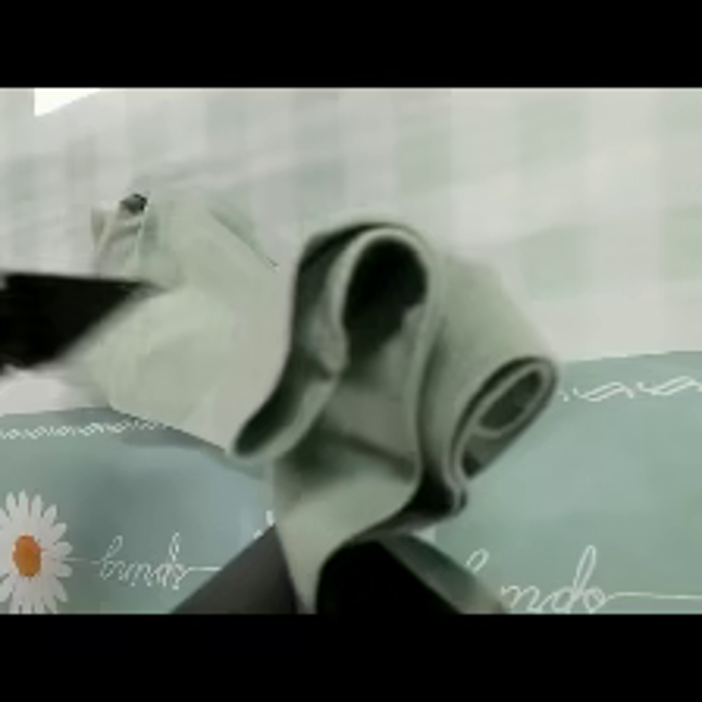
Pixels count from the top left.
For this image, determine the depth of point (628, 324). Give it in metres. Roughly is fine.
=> 0.41 m
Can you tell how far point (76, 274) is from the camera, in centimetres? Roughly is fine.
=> 63 cm
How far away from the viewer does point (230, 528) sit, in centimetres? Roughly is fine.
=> 55 cm
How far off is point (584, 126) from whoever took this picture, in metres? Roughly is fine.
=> 0.42 m
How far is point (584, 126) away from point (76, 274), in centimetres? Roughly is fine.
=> 42 cm
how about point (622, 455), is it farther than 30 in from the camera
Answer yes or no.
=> no
